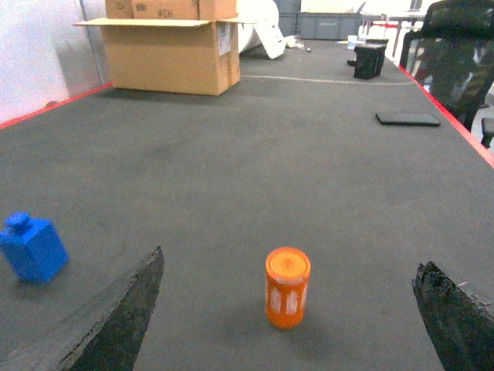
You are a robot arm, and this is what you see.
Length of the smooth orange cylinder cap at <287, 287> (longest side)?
9.3cm
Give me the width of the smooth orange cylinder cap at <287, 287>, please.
4.2cm
